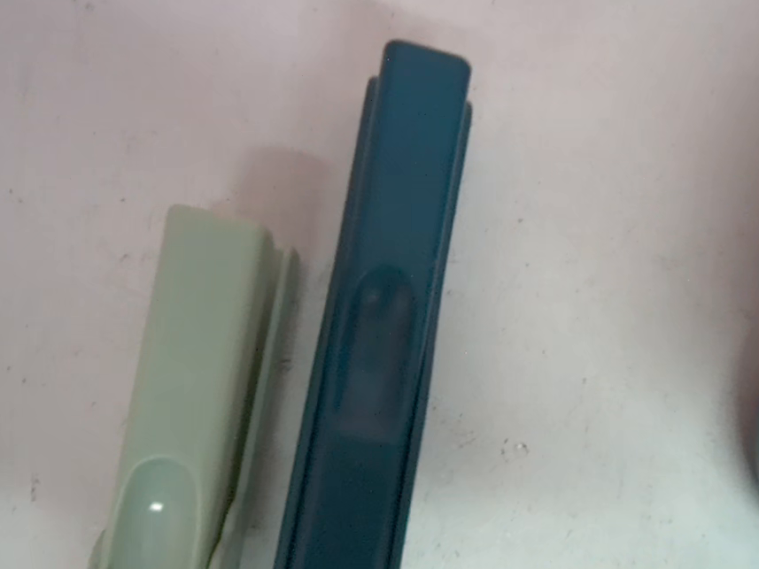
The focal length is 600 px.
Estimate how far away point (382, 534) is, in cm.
12.7
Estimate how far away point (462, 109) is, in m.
0.14
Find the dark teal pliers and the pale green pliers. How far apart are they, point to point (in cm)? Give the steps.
Dark teal pliers: pixel (380, 358), depth ≈ 12.9 cm
Pale green pliers: pixel (178, 451), depth ≈ 11.8 cm
Offset across the image ≈ 4.3 cm
Depth offset = 12.9 - 11.8 = 1.1 cm
Total distance = √(offset across the image² + depth offset²) = √(4.3² + 1.1²) = 4.4 cm
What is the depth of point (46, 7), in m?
0.15
